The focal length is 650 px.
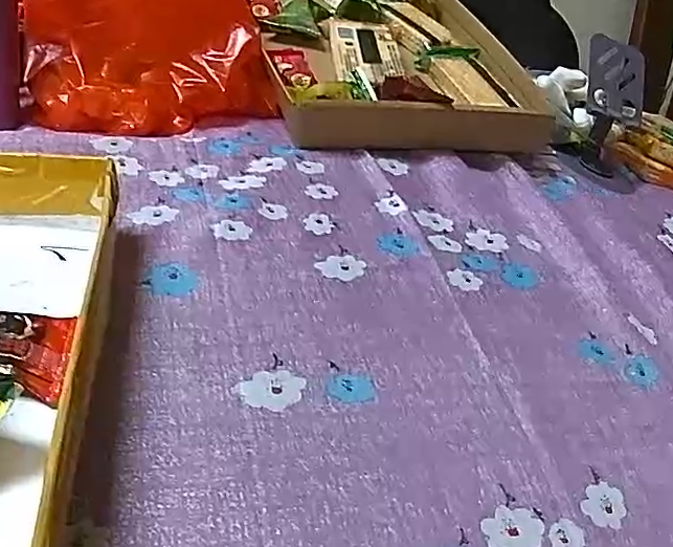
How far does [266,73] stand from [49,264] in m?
0.25

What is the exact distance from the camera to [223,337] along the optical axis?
0.861 ft

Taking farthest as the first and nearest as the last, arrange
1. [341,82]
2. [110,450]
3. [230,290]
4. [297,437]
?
[341,82]
[230,290]
[297,437]
[110,450]

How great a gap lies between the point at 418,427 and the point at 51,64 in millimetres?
352

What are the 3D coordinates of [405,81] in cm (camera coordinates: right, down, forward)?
(5.2, -12.8, 41.9)

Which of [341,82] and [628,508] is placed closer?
[628,508]

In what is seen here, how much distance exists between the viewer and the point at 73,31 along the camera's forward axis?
411 millimetres

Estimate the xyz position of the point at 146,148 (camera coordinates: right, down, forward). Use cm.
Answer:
(-11.6, -8.2, 39.7)

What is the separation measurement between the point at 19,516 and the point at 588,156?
0.56 meters

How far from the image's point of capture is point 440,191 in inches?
16.59

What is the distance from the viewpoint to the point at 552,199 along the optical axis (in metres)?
0.46

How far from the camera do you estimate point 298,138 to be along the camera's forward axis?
0.43m

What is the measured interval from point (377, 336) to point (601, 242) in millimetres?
225

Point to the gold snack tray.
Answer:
(85, 370)

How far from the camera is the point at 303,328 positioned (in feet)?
0.91

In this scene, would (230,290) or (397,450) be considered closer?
(397,450)

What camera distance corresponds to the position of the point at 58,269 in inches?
10.84

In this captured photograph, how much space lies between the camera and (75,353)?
178mm
